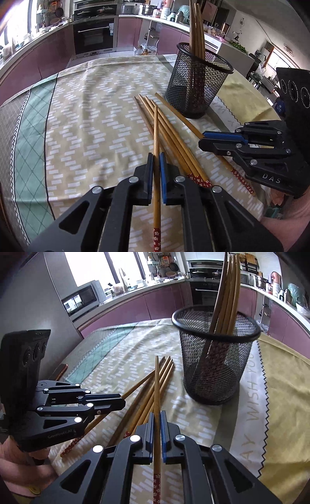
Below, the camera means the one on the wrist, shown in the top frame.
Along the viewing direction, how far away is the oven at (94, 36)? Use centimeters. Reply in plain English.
The oven at (94, 36) sits 148.9 centimeters from the camera.
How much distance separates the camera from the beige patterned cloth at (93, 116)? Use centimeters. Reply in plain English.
Looking through the camera, the beige patterned cloth at (93, 116) is about 15.6 centimeters away.
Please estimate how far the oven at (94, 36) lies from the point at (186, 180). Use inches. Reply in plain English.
A string stretched from the oven at (94, 36) to the point at (186, 180) would measure 95.1 inches.
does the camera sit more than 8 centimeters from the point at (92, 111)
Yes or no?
Yes
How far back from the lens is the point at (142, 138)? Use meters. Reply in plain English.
The z-distance from the camera to the point at (142, 138) is 0.152 meters.
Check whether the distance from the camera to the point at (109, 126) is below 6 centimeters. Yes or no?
No
